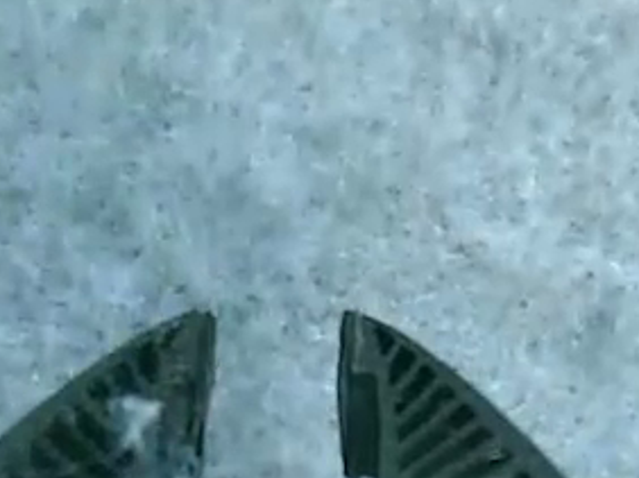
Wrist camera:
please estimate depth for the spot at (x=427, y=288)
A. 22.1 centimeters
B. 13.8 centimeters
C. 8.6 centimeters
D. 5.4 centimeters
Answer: B. 13.8 centimeters
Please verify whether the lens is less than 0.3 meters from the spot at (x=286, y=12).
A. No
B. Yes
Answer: B. Yes
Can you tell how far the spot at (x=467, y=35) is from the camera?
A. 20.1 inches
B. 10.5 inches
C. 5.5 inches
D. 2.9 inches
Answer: C. 5.5 inches
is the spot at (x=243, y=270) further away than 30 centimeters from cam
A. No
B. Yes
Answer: A. No
